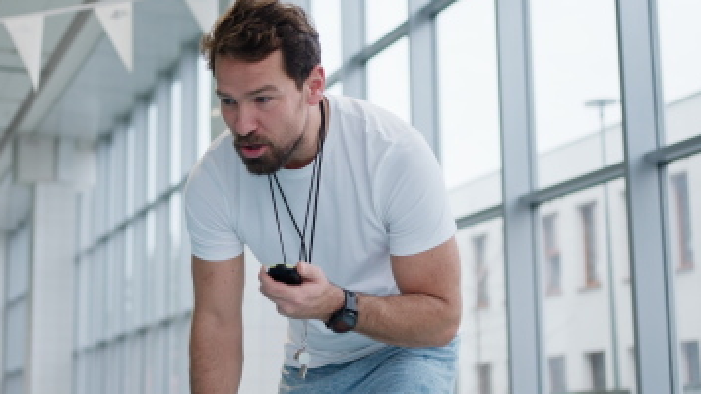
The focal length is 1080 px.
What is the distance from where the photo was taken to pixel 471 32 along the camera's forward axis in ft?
21.2

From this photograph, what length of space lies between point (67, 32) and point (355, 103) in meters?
8.93

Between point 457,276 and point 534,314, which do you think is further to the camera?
point 534,314

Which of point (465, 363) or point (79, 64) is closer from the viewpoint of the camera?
point (465, 363)

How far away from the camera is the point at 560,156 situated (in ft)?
18.7

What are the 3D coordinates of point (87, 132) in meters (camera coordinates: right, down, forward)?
(-3.55, -0.87, 14.38)

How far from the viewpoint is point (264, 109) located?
175cm

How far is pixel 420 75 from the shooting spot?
6725mm

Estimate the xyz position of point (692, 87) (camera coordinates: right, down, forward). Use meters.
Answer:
(1.47, -0.47, 4.81)

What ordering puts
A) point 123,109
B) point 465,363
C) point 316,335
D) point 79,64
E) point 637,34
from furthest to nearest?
1. point 123,109
2. point 79,64
3. point 465,363
4. point 637,34
5. point 316,335

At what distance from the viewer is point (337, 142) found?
192 centimetres

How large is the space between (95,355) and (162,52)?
15.8 ft

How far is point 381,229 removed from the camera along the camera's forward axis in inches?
74.6

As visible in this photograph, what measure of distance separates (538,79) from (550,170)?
526 millimetres

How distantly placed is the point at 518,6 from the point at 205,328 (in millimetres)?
4296

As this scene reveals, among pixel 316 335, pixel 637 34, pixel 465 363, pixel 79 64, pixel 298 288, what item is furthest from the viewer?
pixel 79 64

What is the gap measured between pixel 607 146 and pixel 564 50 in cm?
60

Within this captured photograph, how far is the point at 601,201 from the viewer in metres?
5.45

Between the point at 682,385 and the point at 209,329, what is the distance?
330 centimetres

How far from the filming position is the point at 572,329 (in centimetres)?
570

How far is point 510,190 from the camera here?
5.73m

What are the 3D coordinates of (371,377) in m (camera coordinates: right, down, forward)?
(0.04, 0.32, 1.93)

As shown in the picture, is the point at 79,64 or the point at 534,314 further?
the point at 79,64
